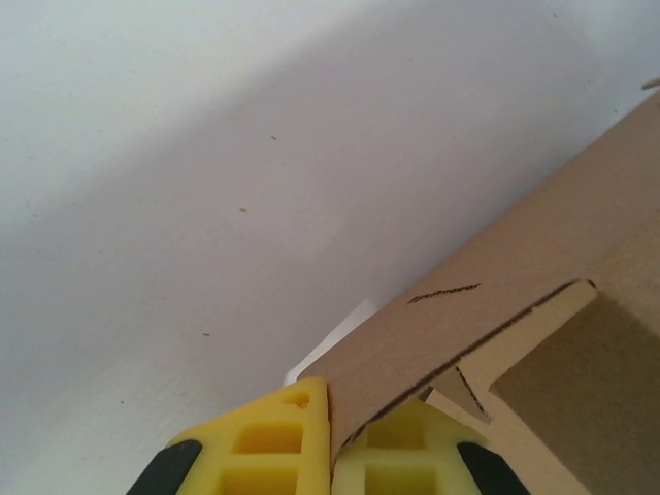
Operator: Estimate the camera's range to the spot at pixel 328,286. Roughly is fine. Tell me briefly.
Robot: 6 in or so.
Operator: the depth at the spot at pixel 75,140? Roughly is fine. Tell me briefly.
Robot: The spot at pixel 75,140 sits about 5 in away.
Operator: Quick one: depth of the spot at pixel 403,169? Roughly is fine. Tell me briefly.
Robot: Maybe 7 in.
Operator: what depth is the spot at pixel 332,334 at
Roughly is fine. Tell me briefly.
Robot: It's about 6 in away.
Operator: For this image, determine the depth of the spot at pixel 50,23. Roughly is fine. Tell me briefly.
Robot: About 5 in from the camera.
